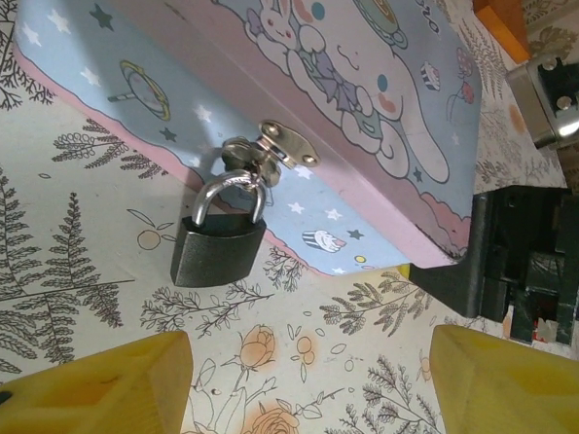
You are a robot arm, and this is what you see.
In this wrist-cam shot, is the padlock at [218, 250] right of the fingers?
no
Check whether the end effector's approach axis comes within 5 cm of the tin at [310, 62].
no
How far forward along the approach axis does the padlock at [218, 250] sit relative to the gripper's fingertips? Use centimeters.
4.6 cm
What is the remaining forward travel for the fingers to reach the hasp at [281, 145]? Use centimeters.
4.4 cm
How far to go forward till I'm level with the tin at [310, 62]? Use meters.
0.055 m
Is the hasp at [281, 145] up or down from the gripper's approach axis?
up
